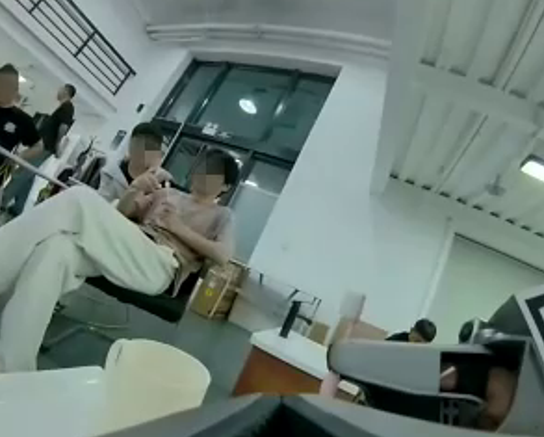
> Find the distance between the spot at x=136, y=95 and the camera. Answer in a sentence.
The camera is separated from the spot at x=136, y=95 by 552.6 centimetres.
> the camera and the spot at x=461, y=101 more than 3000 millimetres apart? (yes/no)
no
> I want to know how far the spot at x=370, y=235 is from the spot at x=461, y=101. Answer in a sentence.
The spot at x=370, y=235 and the spot at x=461, y=101 are 200.3 centimetres apart.
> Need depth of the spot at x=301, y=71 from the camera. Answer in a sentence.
Looking through the camera, the spot at x=301, y=71 is about 498.1 centimetres away.
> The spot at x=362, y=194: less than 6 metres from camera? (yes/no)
yes
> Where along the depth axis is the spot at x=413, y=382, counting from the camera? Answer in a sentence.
The distance between the lens and the spot at x=413, y=382 is 13.7 centimetres.
